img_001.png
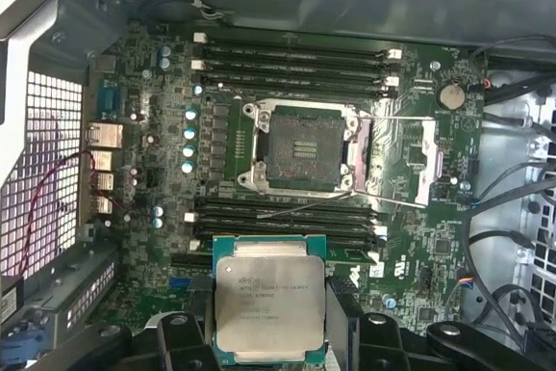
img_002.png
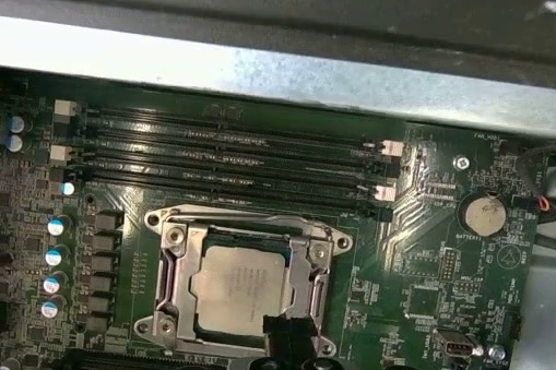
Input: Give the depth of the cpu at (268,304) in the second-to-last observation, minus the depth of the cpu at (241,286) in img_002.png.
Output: -6.7 centimeters.
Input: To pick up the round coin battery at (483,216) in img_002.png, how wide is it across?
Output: ~2.3 centimeters.
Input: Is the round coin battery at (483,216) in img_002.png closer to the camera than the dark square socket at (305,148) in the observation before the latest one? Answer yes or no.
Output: Yes.
